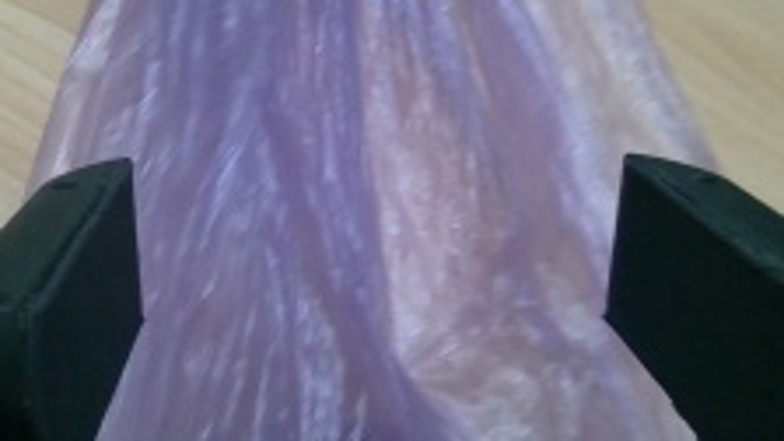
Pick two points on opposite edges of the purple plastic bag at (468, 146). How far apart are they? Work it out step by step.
Actual size ~ 18.4 cm
Edge pixels: (47, 143), (702, 149)
Apparent size = sqrt((702 - 47)**2 + (149 - 143)**2) = 655 px
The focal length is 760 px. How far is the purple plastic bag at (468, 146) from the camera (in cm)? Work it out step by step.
Depth = focal length * actual size / apparent size = 760 * 18.4 / 655 = 21.3 cm
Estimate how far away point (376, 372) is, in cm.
16.4
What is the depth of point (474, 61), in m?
0.225
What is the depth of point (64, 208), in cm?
8.4
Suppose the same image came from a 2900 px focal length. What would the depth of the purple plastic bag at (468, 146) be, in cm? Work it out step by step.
Depth = focal length * actual size / apparent size = 2900 * 18.4 / 655 = 81.5 cm
